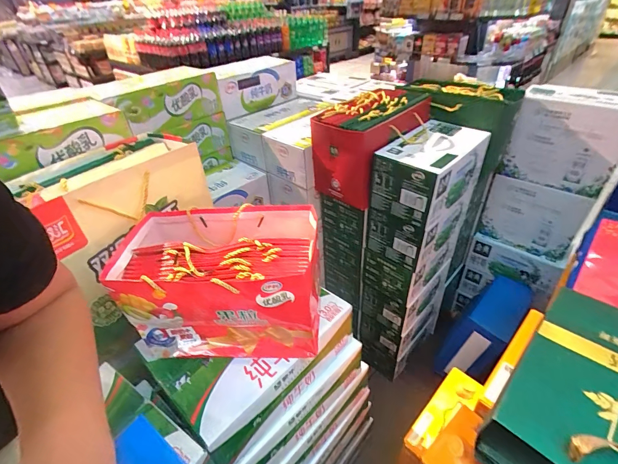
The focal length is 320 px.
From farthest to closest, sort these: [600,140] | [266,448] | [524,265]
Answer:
1. [524,265]
2. [600,140]
3. [266,448]

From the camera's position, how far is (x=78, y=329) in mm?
309

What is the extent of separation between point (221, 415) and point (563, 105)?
132.8cm

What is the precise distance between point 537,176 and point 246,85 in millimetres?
1102

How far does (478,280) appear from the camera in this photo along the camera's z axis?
4.471ft

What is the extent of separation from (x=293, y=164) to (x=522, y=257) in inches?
37.77

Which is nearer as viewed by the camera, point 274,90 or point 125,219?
point 125,219

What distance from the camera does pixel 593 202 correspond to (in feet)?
3.433

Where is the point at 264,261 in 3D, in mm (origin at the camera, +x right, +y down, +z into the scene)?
(-68, 45, 499)

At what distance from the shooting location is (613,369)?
0.456 meters

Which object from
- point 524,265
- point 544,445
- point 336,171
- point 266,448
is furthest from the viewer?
point 524,265

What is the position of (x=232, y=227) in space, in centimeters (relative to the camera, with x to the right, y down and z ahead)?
(-14.4, -0.9, 60.5)

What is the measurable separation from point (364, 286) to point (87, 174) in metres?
0.798

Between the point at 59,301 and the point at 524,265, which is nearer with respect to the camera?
the point at 59,301

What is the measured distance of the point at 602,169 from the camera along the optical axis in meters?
0.998

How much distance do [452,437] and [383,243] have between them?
480mm

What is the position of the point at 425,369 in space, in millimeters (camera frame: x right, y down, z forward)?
(467, 550, 1289)

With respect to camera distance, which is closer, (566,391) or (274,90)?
(566,391)

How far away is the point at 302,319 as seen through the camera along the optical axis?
49.8cm

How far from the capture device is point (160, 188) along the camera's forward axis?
668 millimetres

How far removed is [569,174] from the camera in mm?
1030

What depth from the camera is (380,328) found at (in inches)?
43.14

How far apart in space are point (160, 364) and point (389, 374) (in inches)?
36.28
